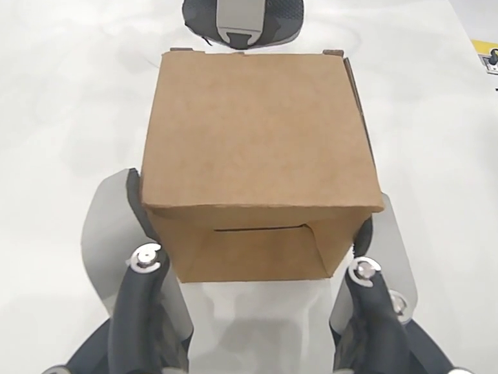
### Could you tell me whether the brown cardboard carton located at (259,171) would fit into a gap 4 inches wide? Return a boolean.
true

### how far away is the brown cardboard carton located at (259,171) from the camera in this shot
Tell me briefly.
About 4.0 inches from the camera.

